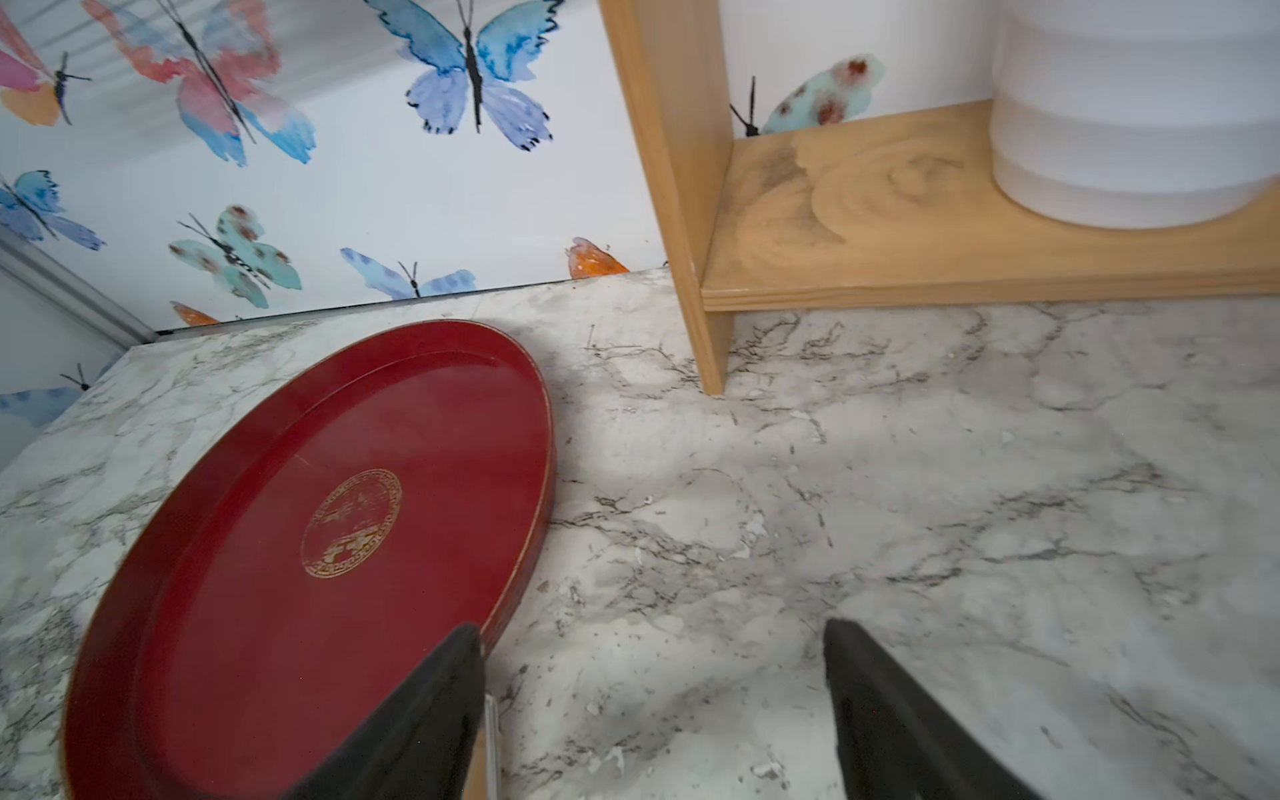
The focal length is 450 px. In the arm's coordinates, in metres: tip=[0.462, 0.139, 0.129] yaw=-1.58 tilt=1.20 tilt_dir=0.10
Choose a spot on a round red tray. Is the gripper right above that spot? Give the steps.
Round red tray: pixel (349, 531)
Spot straight below the gripper: (718, 734)
Offset right in the picture ≈ -0.228 m
Offset up in the picture ≈ 0.104 m
Picture right, in the arm's axes = (cos(yaw), sin(yaw)) = (cos(-1.58), sin(-1.58)) = (-0.009, -1.000)
Picture up, in the arm's axes = (-sin(yaw), cos(yaw)) = (1.000, -0.009)
Move = offset right × picture right + offset up × picture up = -0.228 × (-0.009, -1.000) + 0.104 × (1.000, -0.009) = (0.106, 0.227) m
New position = tip + move = (0.462, 0.139) + (0.106, 0.227) = (0.568, 0.366) m
Distance to move = √(0.106² + 0.227²) = 0.251 m
Lined up (within 0.02 m)? 0.251 ≥ 0.02, so no
